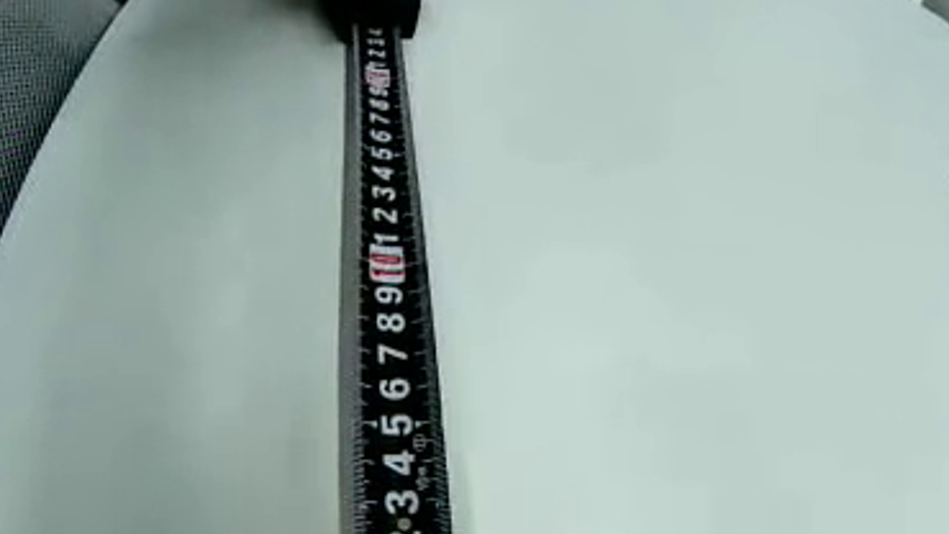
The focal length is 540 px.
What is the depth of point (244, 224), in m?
0.18
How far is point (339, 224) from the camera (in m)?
0.18
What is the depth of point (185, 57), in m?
0.23
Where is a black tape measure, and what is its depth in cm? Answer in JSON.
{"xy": [396, 435], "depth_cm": 13.7}
